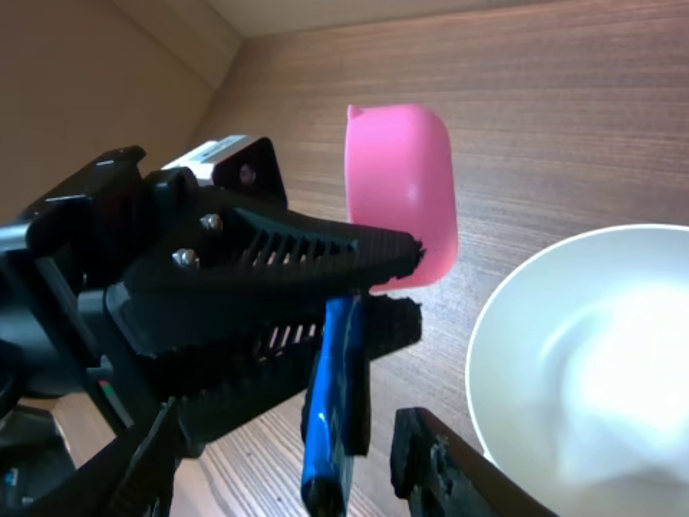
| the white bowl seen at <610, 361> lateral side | Right |
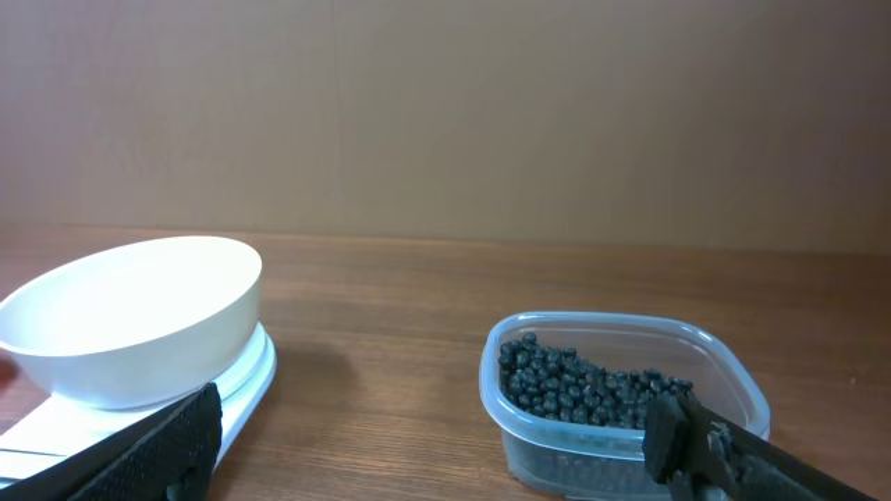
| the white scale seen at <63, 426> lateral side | Left |
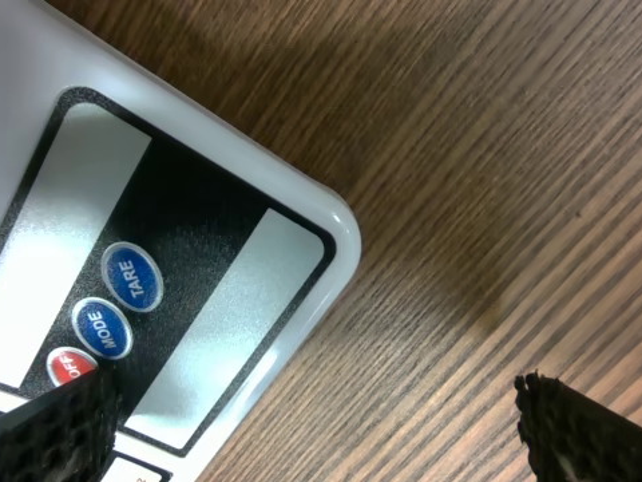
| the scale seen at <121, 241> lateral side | Left |
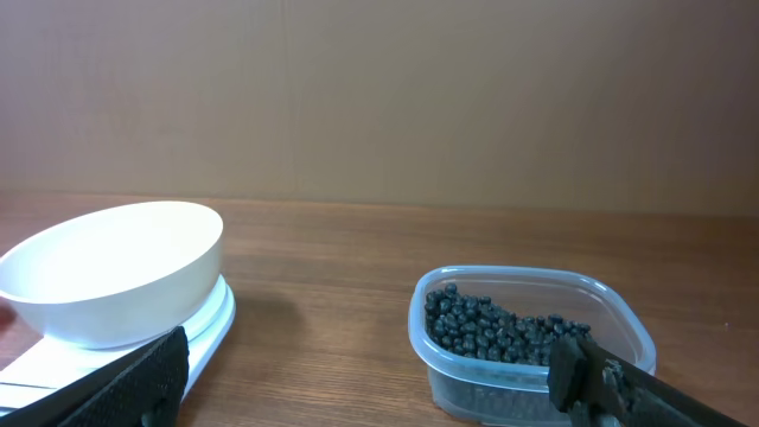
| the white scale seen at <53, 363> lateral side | Left |
